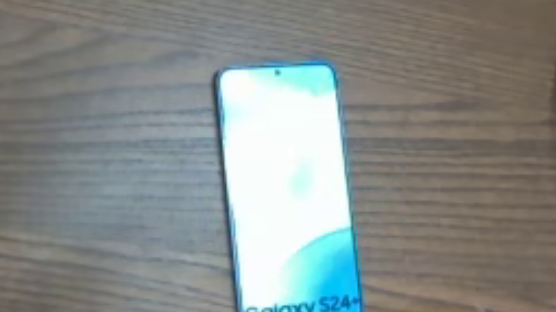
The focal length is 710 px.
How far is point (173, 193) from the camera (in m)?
0.411
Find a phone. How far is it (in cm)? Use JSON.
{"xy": [275, 97], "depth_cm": 42.2}
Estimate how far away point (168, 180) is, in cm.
41.1
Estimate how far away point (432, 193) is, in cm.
44.5
